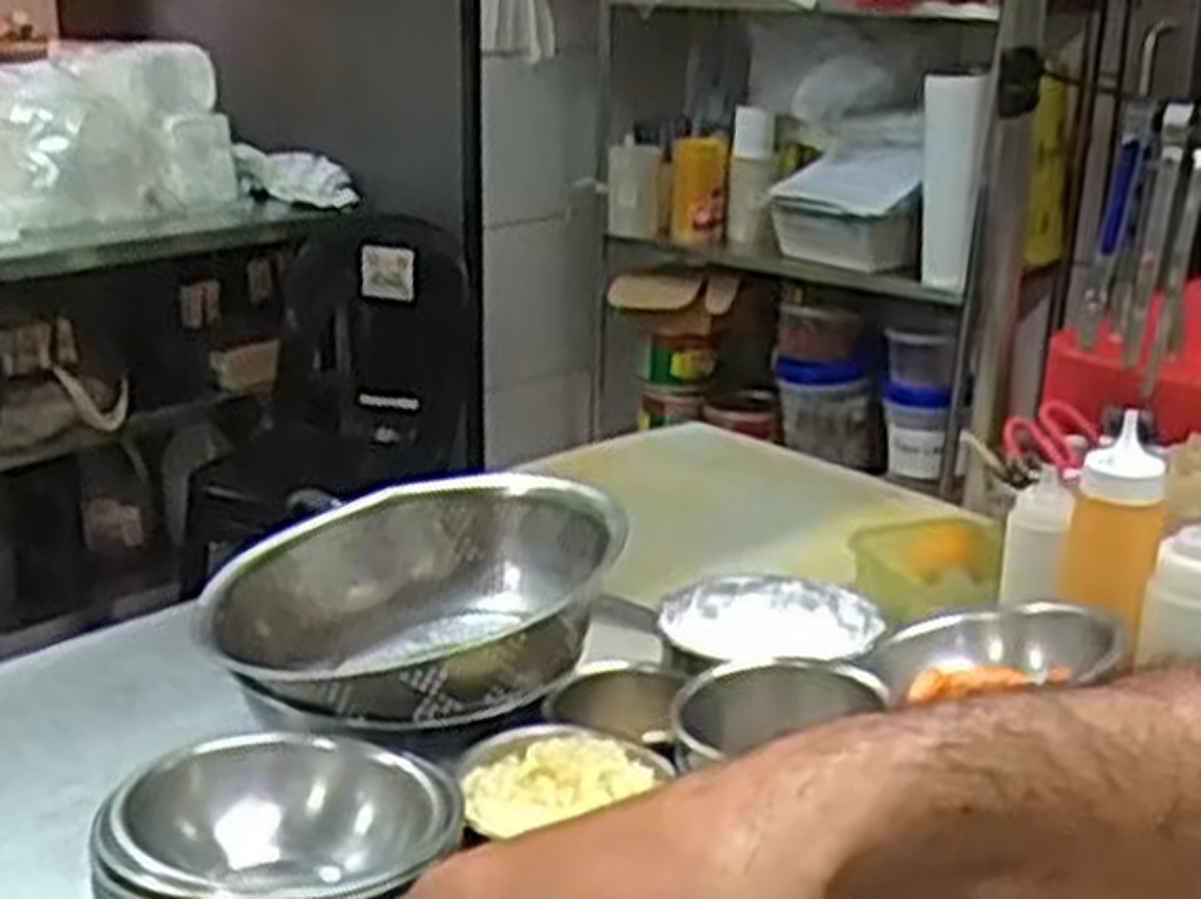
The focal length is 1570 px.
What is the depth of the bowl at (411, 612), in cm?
98.0
